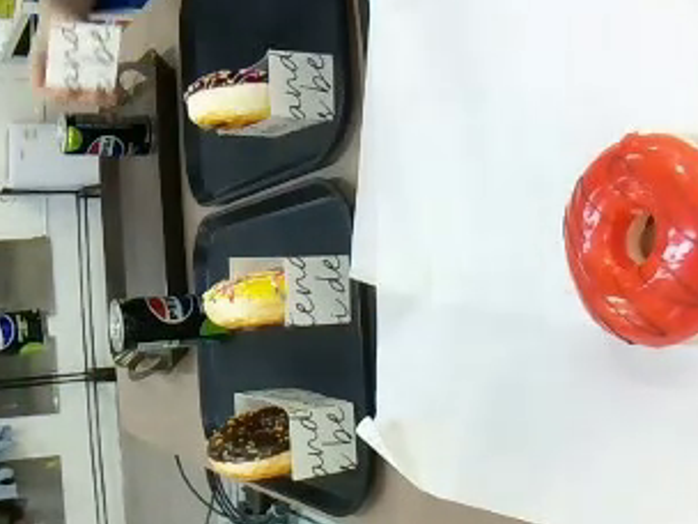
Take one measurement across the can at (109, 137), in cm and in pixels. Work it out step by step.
Physical size ≈ 11.3 cm
Endpoints: (60, 137), (150, 137)
Size in the image = 150 − 60 = 90 px
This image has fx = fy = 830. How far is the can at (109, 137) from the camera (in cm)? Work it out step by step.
Distance = focal length × physical size / size in the image = 830 × 11.3 / 90 = 104.2 cm
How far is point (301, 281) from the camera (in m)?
0.613
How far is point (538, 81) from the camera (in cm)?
41.2
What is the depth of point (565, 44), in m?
0.392
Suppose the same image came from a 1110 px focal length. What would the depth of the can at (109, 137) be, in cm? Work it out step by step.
Distance = focal length × physical size / size in the image = 1110 × 11.3 / 90 = 139.4 cm
